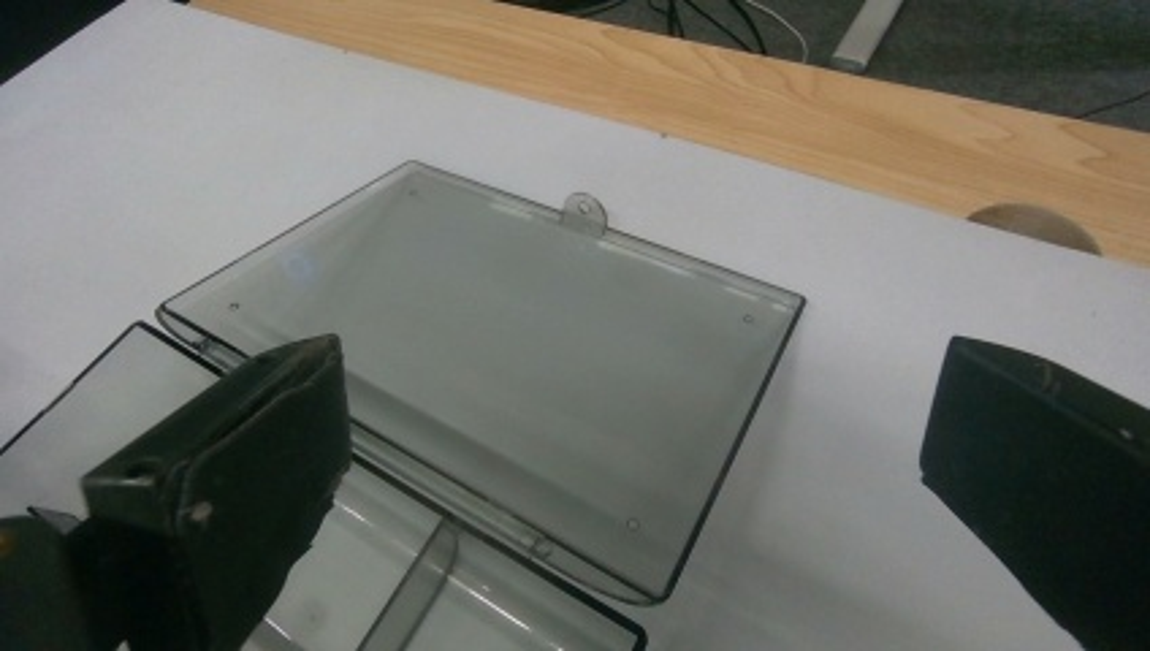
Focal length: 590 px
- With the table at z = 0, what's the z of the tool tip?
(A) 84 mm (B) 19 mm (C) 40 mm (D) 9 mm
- A
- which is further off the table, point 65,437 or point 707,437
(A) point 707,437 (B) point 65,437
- B
